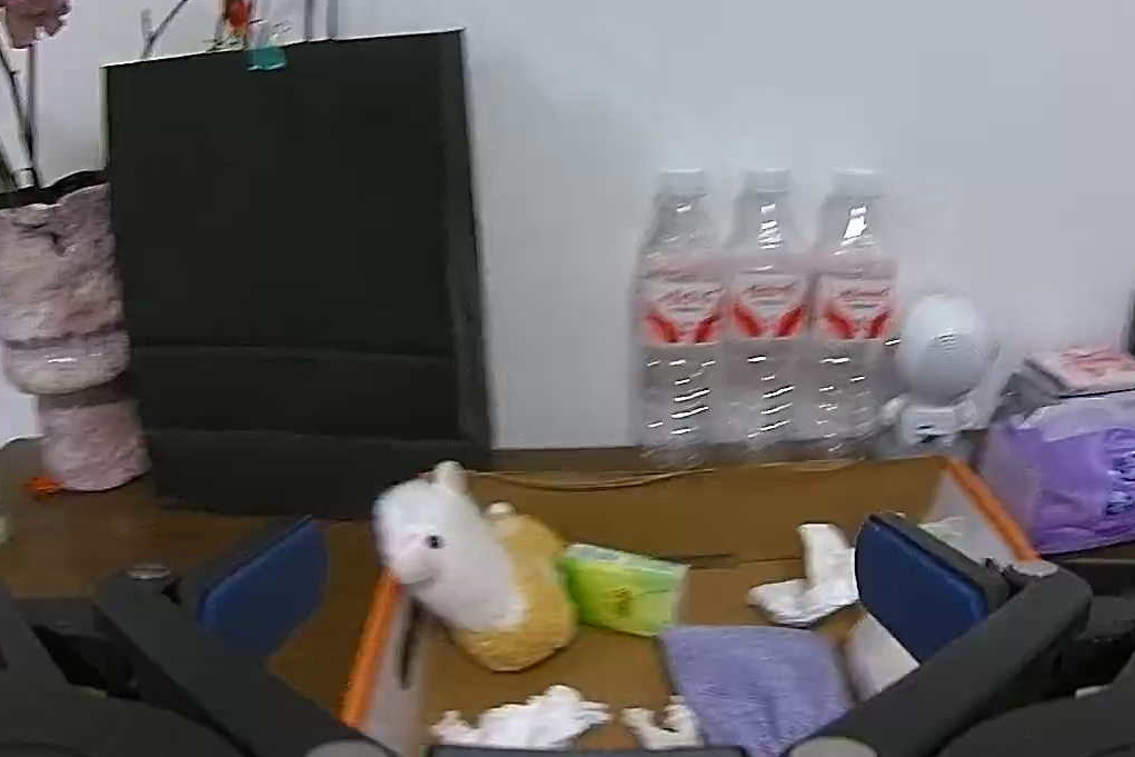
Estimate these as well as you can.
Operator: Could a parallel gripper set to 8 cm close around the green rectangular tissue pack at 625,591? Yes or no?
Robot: yes
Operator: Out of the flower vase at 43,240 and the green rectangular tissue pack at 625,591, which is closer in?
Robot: green rectangular tissue pack
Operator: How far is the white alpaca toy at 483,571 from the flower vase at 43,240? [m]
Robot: 0.392
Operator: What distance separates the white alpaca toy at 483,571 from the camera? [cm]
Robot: 37.6
